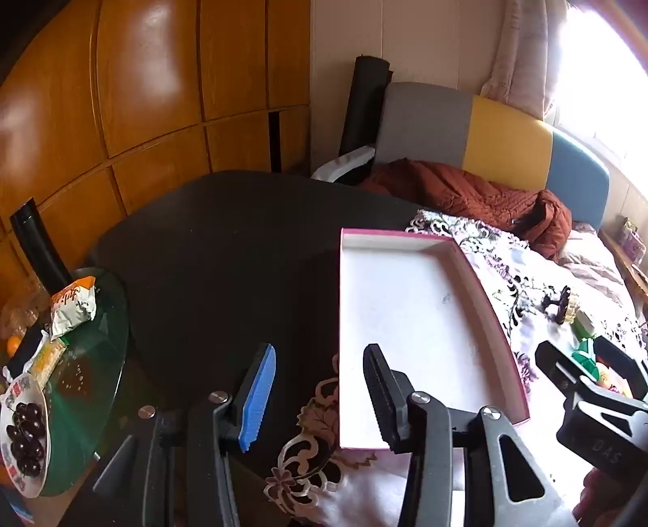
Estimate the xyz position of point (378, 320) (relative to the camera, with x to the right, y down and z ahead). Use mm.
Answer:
(69, 42, 276)

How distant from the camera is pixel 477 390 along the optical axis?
7.98 inches

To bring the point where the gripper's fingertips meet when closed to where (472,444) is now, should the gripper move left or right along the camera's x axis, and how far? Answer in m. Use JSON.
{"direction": "right", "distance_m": 0.051}

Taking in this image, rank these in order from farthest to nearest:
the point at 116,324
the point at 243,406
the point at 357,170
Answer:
the point at 357,170
the point at 116,324
the point at 243,406

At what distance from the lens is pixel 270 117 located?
0.977m

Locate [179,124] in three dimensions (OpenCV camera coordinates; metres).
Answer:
(-0.468, -0.536, 0.616)

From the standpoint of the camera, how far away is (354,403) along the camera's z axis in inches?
8.08

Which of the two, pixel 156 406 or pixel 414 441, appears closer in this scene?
pixel 414 441

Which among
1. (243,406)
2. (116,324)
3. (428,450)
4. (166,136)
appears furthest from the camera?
(166,136)

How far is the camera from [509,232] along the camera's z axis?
56.5 centimetres

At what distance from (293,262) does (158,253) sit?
260mm

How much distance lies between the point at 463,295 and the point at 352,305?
0.158 meters

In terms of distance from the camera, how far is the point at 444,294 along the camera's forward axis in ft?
0.993

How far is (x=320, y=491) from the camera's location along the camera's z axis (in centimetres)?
15.2

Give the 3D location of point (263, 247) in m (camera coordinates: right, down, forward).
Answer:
(-0.089, -0.057, 0.389)

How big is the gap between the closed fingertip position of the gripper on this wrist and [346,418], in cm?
10.9

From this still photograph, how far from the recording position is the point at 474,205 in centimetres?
60.0

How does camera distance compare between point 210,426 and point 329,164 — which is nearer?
point 210,426

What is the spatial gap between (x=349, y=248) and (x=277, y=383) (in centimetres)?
22.9

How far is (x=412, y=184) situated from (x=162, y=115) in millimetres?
852

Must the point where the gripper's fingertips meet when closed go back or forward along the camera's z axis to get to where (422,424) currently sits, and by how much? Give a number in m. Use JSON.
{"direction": "back", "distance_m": 0.067}

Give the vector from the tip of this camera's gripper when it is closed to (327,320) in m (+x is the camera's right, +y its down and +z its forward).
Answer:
(0.010, 0.007, 0.153)

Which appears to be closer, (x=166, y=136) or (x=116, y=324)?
(x=116, y=324)

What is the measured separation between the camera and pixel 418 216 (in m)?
0.440

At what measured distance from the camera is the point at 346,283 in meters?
0.322

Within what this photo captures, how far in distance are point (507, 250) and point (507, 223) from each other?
0.253 metres

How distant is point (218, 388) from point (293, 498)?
129 millimetres
